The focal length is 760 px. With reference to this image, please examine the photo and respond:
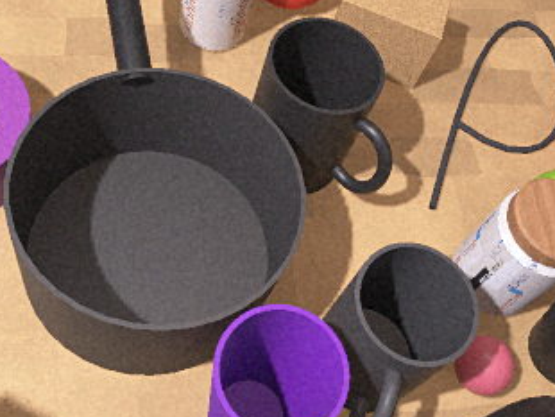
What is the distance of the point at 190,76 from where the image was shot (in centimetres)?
47.8

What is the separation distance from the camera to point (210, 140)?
0.530 m

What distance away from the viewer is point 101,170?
0.537 m

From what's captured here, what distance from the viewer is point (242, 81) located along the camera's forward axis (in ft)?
1.981

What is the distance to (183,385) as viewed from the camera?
485mm

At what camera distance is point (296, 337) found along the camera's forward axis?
0.430 m

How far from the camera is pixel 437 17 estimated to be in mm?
587

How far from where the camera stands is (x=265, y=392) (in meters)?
0.489
